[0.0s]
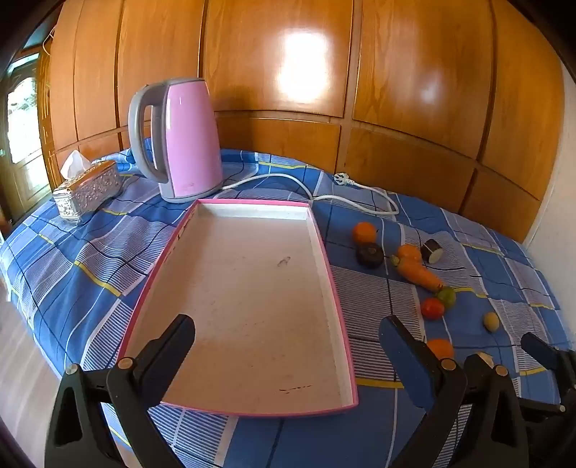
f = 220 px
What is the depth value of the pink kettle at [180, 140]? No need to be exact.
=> 32 cm
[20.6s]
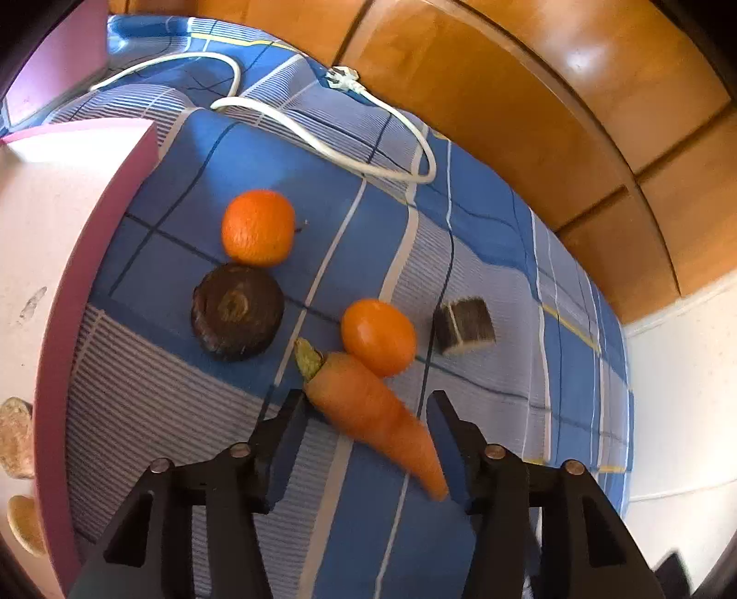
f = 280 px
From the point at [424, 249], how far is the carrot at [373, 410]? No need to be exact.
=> 11 cm
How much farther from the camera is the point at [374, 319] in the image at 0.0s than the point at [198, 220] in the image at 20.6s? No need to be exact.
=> 10 cm
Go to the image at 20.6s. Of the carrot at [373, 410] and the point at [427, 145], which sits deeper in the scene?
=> the point at [427, 145]
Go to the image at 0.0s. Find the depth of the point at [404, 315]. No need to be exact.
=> 23 cm
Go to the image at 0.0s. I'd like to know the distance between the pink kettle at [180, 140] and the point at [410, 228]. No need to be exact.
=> 44 cm
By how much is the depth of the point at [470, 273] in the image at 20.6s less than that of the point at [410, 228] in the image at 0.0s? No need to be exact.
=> 17 cm
